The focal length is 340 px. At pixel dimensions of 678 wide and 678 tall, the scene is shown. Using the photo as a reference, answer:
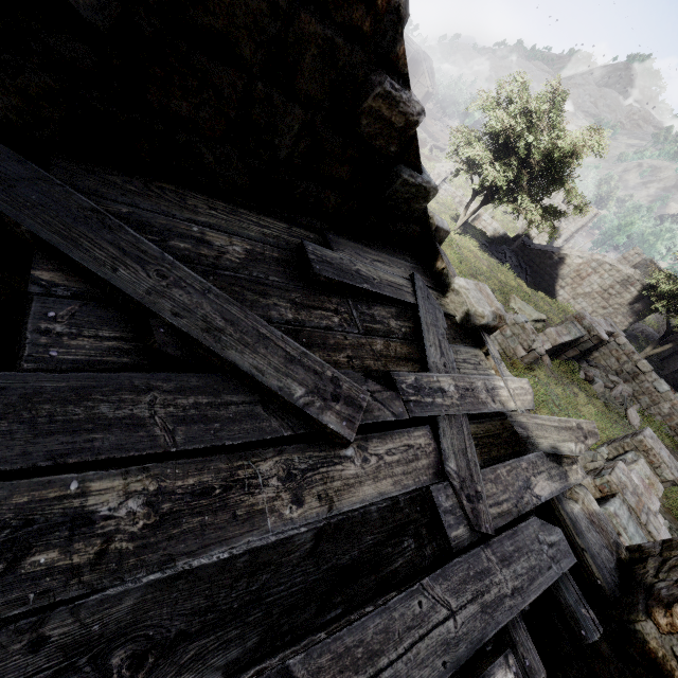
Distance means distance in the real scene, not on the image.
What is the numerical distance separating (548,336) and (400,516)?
52.1ft

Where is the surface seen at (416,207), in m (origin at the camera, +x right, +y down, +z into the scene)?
(0.83, -1.40, 3.60)

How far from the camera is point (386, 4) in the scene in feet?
6.81

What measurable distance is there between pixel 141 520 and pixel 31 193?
167 cm

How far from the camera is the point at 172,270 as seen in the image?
72.9 inches

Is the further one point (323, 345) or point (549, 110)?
point (549, 110)

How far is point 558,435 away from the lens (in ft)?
11.1

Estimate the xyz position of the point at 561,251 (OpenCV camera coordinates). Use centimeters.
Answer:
(1763, -691, 2680)

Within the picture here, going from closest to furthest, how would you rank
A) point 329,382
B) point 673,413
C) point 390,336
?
point 329,382 < point 390,336 < point 673,413

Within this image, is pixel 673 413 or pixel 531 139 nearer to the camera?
pixel 673 413

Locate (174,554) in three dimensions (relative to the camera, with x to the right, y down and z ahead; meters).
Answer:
(-0.61, 0.79, 1.25)

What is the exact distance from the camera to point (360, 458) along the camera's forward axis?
1.97 meters

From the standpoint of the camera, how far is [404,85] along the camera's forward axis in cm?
254

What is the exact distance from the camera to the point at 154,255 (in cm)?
185

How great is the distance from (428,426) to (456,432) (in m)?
0.28

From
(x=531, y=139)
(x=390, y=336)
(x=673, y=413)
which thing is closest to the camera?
(x=390, y=336)

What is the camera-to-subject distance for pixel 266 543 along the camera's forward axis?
4.76 feet

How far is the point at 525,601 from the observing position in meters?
2.06

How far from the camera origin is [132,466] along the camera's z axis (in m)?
1.31

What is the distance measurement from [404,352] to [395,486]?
1.22 m

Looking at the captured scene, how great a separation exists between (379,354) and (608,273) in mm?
31171

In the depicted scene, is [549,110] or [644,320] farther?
[644,320]

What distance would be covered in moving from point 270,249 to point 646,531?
8565mm
